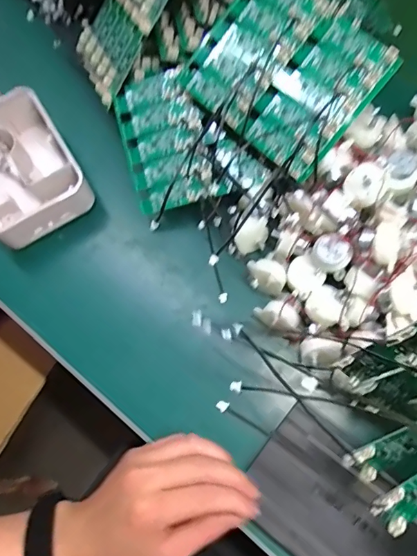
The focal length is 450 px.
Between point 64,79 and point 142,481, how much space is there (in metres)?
0.428

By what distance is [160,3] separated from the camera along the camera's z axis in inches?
15.67

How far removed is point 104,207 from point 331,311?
0.244 meters

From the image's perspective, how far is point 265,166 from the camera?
0.410 m

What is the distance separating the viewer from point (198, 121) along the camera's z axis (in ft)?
1.374

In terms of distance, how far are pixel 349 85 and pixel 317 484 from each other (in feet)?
1.048

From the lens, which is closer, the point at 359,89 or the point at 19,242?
the point at 359,89

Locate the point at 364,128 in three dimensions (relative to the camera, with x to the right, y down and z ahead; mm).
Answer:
(134, -127, 393)

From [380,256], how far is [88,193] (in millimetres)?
268

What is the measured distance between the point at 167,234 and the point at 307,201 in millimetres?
135

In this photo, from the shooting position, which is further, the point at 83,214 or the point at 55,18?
the point at 55,18

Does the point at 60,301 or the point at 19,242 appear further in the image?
the point at 60,301

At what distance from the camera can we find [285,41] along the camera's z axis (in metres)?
0.386

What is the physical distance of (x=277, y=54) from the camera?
387mm

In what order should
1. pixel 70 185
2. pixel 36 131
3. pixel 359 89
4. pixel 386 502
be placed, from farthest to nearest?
pixel 36 131, pixel 70 185, pixel 359 89, pixel 386 502

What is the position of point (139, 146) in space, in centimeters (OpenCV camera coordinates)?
(-6.3, -11.9, 42.9)

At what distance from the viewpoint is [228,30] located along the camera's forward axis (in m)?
0.401

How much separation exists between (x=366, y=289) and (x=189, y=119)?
217mm

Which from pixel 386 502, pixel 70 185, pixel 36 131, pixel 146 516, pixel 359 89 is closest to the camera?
pixel 386 502

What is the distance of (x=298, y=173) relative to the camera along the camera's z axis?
1.257 ft

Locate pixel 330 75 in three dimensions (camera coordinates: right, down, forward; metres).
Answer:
(0.100, -0.165, 0.379)

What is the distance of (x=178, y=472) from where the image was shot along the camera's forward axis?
32.2 cm

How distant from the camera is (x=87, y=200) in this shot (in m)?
0.442
